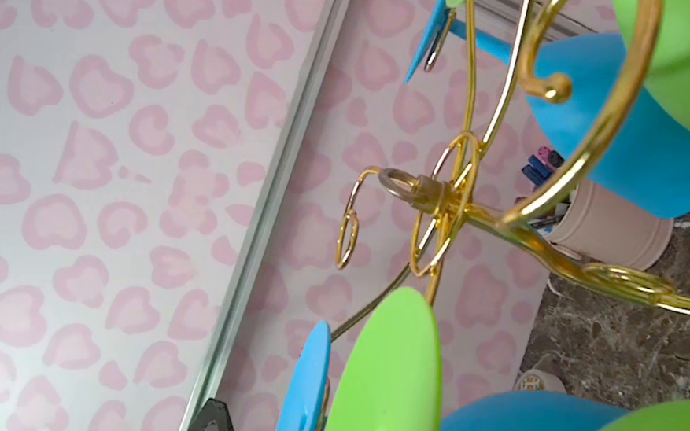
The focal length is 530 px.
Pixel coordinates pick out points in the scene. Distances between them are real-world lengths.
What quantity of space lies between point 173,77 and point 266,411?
0.434m

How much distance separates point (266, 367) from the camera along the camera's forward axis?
74.4 cm

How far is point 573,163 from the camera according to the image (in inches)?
3.70

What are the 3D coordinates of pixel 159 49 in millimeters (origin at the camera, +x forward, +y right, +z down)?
(693, -232, -197)

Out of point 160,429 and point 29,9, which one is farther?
point 160,429

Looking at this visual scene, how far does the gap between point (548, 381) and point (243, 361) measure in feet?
1.310

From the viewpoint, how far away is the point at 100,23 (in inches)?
26.89

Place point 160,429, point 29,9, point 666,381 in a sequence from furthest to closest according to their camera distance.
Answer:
point 160,429, point 29,9, point 666,381

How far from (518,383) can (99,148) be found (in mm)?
606

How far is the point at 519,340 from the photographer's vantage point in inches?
30.67

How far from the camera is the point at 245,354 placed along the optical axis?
29.12 inches

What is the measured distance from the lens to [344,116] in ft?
2.381

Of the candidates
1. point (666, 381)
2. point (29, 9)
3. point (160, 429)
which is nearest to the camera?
point (666, 381)

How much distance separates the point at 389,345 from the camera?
0.438 feet

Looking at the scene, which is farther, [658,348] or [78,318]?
[78,318]

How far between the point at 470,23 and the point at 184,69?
53.9 centimetres

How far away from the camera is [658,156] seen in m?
0.255

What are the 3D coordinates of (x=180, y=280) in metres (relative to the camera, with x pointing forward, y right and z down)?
(0.723, -0.211, 0.079)

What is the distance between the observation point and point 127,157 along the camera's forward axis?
0.702 metres

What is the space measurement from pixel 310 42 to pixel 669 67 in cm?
56.6

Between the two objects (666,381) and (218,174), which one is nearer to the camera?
(666,381)

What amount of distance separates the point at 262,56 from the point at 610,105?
2.176ft

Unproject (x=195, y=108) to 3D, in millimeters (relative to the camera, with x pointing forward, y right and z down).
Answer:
(704, -189, -129)
